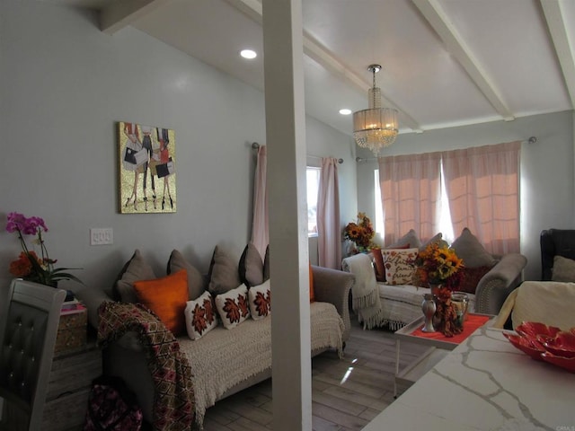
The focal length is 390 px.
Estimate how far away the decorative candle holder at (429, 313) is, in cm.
252.9
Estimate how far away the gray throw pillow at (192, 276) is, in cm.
298.8
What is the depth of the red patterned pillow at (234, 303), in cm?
280.1
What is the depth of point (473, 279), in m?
3.95
